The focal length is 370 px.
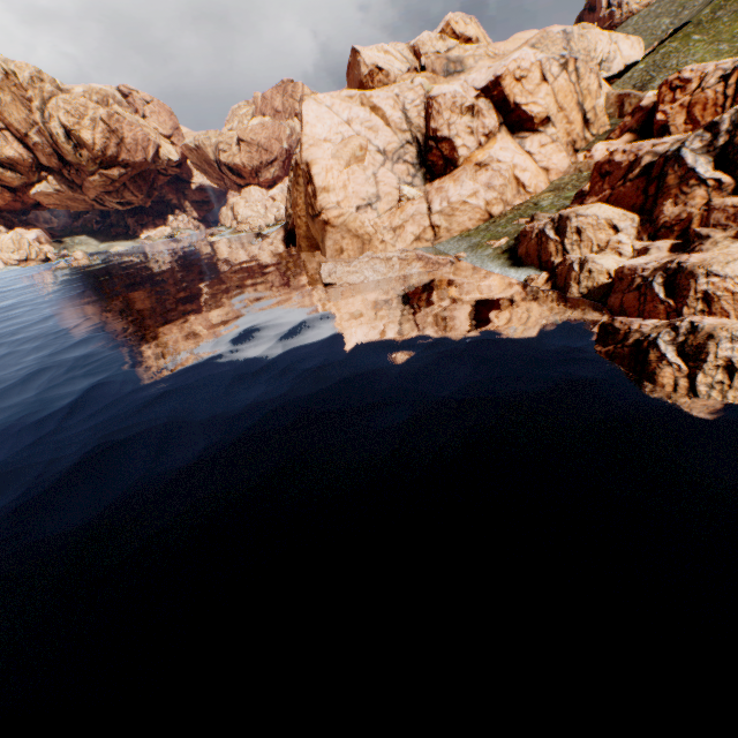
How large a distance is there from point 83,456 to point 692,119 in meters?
61.0

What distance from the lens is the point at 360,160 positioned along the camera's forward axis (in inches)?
2018

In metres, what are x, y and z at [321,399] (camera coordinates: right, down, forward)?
(-2.15, 1.38, 16.61)

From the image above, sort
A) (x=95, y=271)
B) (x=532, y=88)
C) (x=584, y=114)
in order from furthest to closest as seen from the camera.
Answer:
(x=95, y=271) > (x=584, y=114) > (x=532, y=88)

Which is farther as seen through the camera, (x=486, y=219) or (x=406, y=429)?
(x=486, y=219)

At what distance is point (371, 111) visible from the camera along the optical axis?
169 ft

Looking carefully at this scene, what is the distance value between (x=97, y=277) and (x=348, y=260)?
4590cm

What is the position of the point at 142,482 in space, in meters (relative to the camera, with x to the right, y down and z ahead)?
(-8.06, 4.04, 13.12)

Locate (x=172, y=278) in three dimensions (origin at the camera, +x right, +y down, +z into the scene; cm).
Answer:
(-2712, -1249, 5091)

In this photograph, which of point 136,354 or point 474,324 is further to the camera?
point 136,354

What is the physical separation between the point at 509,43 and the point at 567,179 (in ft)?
120

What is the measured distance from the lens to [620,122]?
5019 cm

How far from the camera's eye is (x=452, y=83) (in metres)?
53.1

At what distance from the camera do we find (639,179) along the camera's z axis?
2531 cm

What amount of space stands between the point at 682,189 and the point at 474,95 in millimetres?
38288

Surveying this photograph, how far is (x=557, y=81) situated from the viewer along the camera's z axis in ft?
158

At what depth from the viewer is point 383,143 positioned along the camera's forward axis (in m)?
52.5

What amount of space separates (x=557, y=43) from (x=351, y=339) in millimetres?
55372

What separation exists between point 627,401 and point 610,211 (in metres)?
18.5

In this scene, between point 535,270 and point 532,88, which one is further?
point 532,88

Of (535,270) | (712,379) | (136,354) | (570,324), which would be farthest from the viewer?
(535,270)

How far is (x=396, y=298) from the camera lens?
94.5 ft

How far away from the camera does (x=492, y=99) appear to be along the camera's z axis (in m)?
49.1
